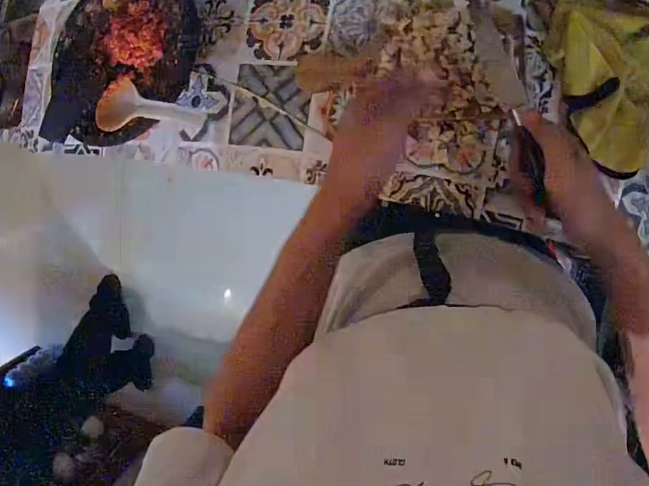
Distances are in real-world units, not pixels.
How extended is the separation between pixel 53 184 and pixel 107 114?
1336 millimetres

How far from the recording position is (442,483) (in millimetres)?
191

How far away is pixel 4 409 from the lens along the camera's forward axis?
1.387 metres

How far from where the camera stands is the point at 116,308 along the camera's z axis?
1.591 meters

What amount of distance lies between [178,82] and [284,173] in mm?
174

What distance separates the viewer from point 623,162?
389 mm

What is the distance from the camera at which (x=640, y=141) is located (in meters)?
0.371

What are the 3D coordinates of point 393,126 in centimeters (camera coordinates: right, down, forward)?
(6.9, -12.5, 45.2)

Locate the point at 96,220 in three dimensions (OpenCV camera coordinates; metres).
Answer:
(-0.887, -0.116, 1.539)

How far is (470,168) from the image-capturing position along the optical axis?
446 millimetres

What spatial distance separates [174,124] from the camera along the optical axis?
0.519 metres

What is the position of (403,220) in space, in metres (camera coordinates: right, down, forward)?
(0.086, -0.025, 0.478)

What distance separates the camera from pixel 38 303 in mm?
1462

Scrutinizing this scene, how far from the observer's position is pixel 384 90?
431 millimetres
